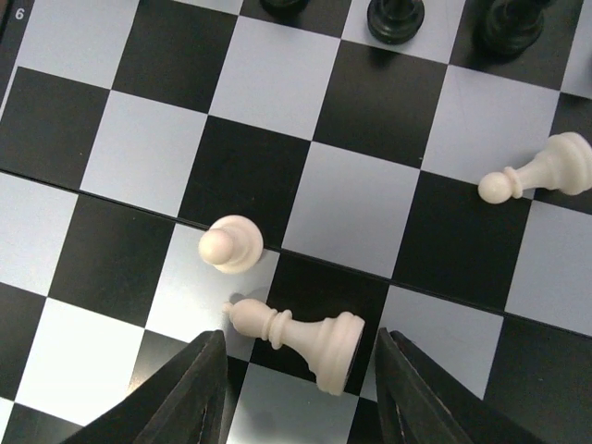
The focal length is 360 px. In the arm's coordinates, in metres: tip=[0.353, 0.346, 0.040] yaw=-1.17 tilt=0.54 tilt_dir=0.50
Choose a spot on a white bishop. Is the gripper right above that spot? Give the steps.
White bishop: pixel (301, 335)
Going straight down, the gripper lands at: (300, 352)
Gap right in the image ≈ 0.000 m
Gap up in the image ≈ 0.005 m
Image right, in the arm's axes = (cos(yaw), sin(yaw)) = (cos(-1.17), sin(-1.17)) = (0.390, -0.921)
Image up, in the arm's axes = (-sin(yaw), cos(yaw)) = (0.921, 0.390)
Move = gap right · image right + gap up · image up = 0.000 · (0.390, -0.921) + 0.005 · (0.921, 0.390) = (0.005, 0.002) m
Target = tip + move = (0.353, 0.346) + (0.005, 0.002) = (0.358, 0.348) m
Distance to move = √(0.005² + 0.002²) = 0.005 m
Lined up (within 0.02 m)? 0.005 < 0.02, so yes
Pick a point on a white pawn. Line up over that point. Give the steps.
White pawn: pixel (230, 244)
Going straight down, the gripper lands at: (300, 352)
Gap right in the image ≈ -0.015 m
Gap up in the image ≈ 0.028 m
Image right, in the arm's axes = (cos(yaw), sin(yaw)) = (cos(-1.17), sin(-1.17)) = (0.390, -0.921)
Image up, in the arm's axes = (-sin(yaw), cos(yaw)) = (0.921, 0.390)
Move = gap right · image right + gap up · image up = -0.015 · (0.390, -0.921) + 0.028 · (0.921, 0.390) = (0.020, 0.025) m
Target = tip + move = (0.353, 0.346) + (0.020, 0.025) = (0.373, 0.371) m
Distance to move = √(0.020² + 0.025²) = 0.032 m
Already lined up (within 0.02 m)? 0.032 ≥ 0.02, so no
